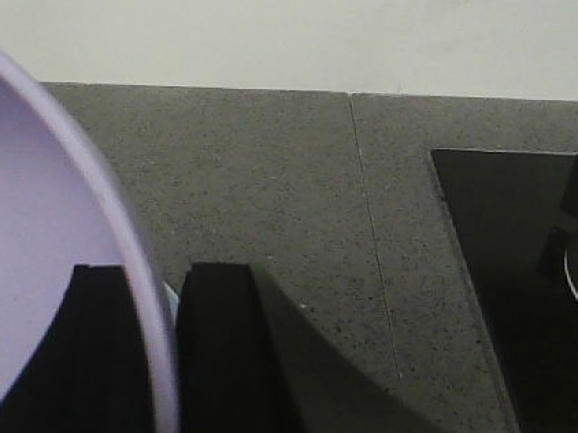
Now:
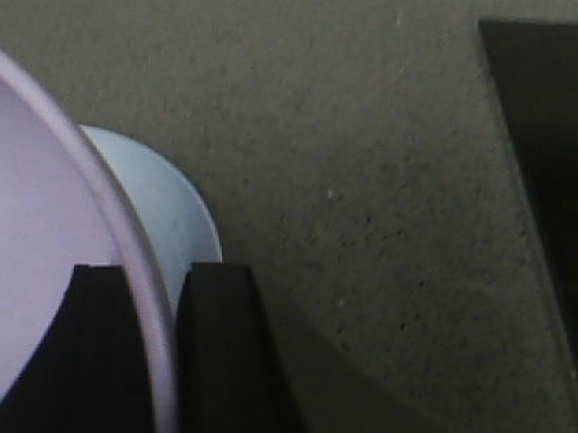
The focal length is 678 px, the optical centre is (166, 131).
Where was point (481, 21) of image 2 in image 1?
[433, 150]
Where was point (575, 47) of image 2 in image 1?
[518, 174]
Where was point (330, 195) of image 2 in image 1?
[303, 307]
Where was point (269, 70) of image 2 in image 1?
[245, 193]
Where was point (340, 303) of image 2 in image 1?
hidden
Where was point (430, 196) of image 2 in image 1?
[394, 308]
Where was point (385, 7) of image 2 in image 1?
[348, 137]
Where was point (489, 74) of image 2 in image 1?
[443, 198]
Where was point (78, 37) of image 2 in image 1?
hidden
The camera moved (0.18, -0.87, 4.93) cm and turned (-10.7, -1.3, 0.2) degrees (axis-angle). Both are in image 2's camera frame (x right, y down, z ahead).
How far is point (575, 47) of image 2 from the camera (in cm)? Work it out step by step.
Same point in image 1: (518, 174)
Lens distortion: small
With the camera's turn undone = (518, 174) rotated by (10.7, 1.3, -0.2) degrees = (540, 45)
Parallax in x = 540 - 575 = -35 px
Pixels from centre = 540 - 166 = 374 px
Depth = (focal length × move right - pixels from centre × move ahead) / parallax = (678 × 0.18 - 374 × 4.93) / (-35) = (122.04 - 1843.82) / (-35) = -1721.78 / (-35) = 49.2 cm
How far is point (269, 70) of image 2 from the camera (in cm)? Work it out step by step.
Same point in image 1: (245, 193)
Lens distortion: small
With the camera's turn undone = (245, 193) rotated by (10.7, 1.3, -0.2) degrees = (261, 66)
Parallax in x = 261 - 269 = -8 px, too small to triangulate
Depth by eye ≈ 50.8 cm
